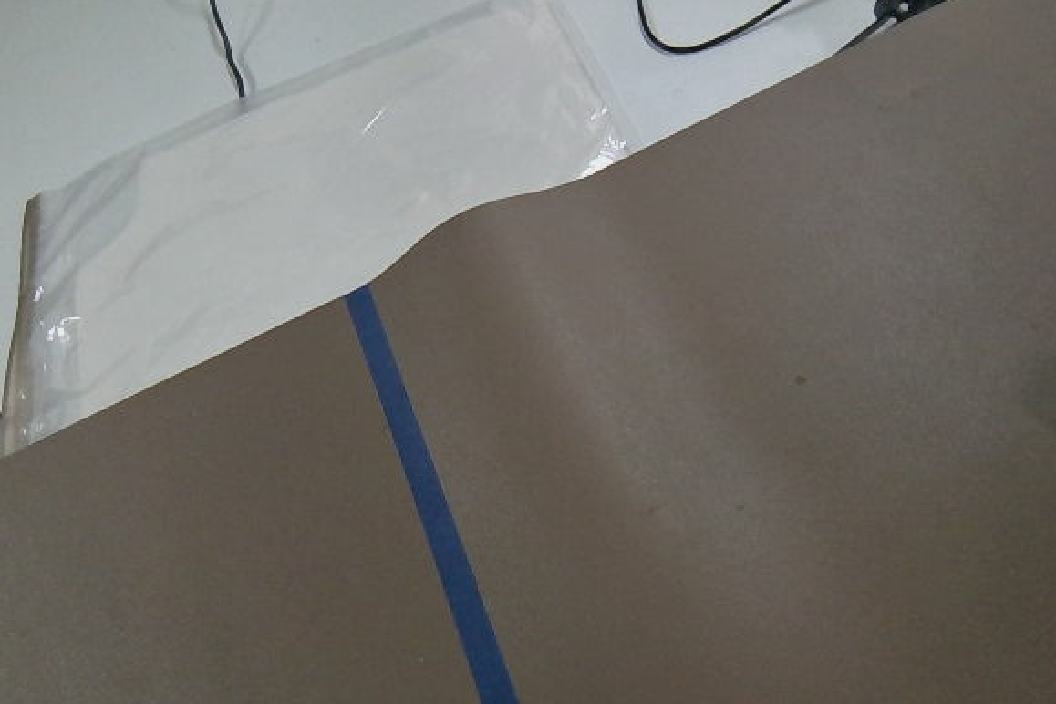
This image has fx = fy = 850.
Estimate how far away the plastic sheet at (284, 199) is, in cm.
50.4
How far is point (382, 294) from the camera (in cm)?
31.7
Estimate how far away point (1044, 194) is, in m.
0.28
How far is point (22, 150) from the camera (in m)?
0.58
